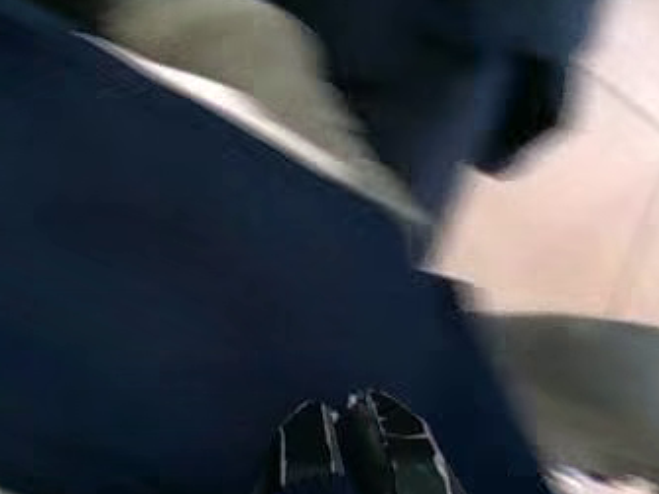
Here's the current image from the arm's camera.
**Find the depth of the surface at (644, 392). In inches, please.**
14.3 in from the camera.

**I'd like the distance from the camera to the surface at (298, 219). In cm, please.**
It's roughly 12.2 cm from the lens.

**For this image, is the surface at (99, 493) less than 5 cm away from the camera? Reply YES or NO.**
NO

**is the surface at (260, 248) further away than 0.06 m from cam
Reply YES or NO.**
YES

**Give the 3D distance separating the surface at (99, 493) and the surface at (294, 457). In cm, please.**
Best guess: 2.5 cm.

